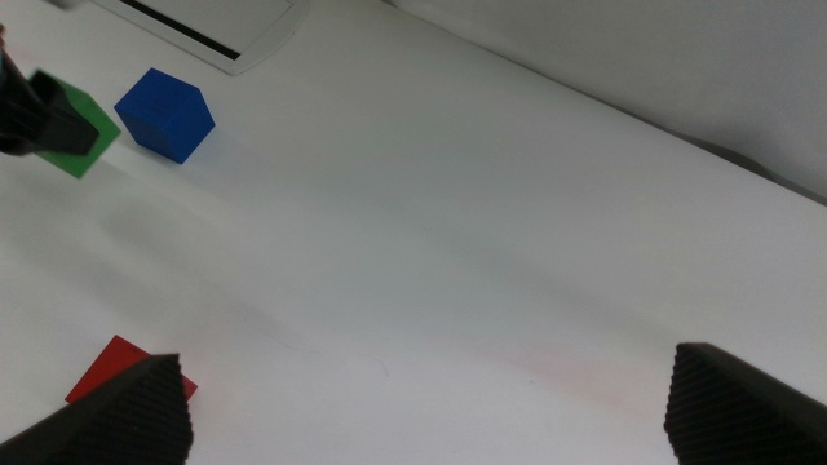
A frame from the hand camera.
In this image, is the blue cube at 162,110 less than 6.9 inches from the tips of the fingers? no
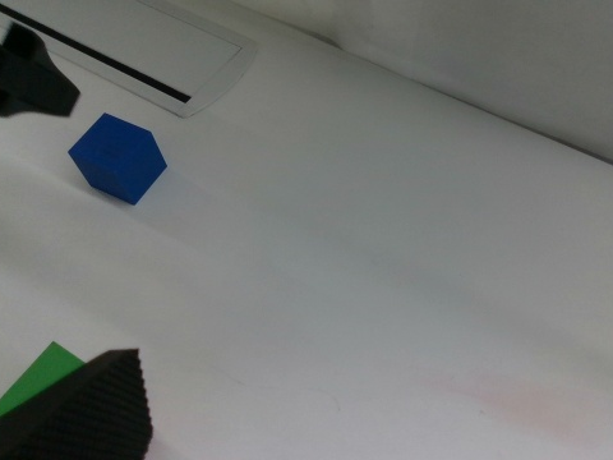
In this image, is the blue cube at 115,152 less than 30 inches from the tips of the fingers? yes
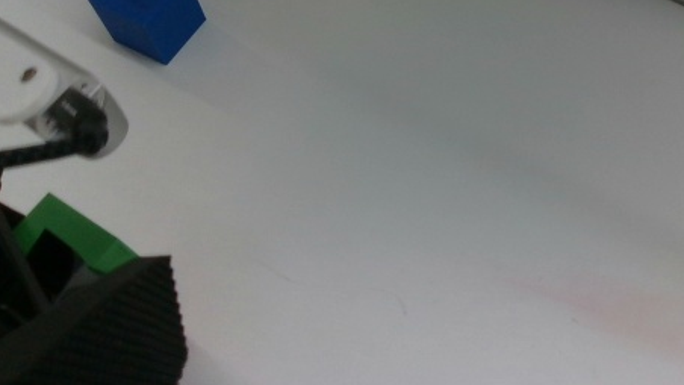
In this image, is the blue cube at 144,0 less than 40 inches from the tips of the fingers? yes
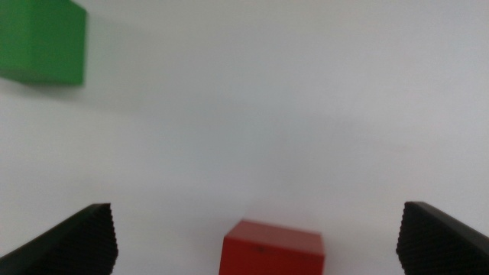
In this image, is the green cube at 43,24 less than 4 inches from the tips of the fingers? no
